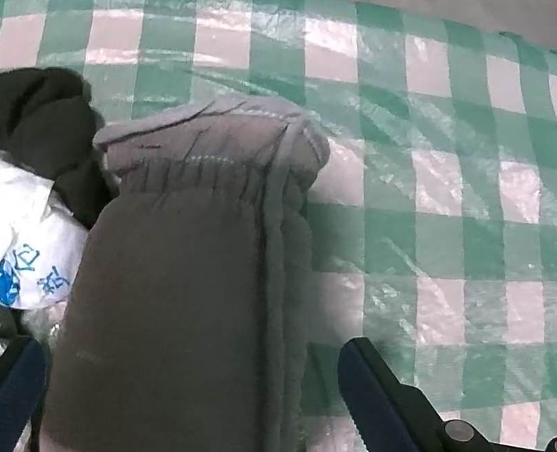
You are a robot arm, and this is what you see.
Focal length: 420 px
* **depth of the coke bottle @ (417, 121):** no coke bottle in this image
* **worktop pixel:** (484, 215)
